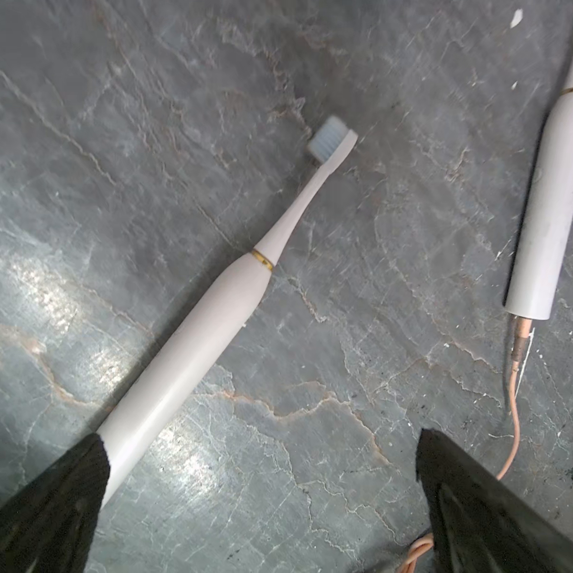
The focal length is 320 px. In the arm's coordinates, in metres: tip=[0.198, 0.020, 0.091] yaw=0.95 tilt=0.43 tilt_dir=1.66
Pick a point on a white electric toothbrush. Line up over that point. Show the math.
White electric toothbrush: at (168, 380)
Spot straight below the gripper: (222, 361)
Offset right in the picture ≈ -0.026 m
Offset up in the picture ≈ -0.004 m
Picture right, in the arm's axes = (cos(yaw), sin(yaw)) = (cos(0.95), sin(0.95)) = (0.582, 0.813)
Picture up, in the arm's axes = (-sin(yaw), cos(yaw)) = (-0.813, 0.582)
Move = offset right × picture right + offset up × picture up = -0.026 × (0.582, 0.813) + (-0.004) × (-0.813, 0.582) = (-0.012, -0.023) m
Target = tip + move = (0.198, 0.020) + (-0.012, -0.023) = (0.186, -0.003) m
Distance to move = √((-0.012)² + (-0.023)²) = 0.026 m
Lined up before moving (within 0.02 m)? 0.026 ≥ 0.02, so no
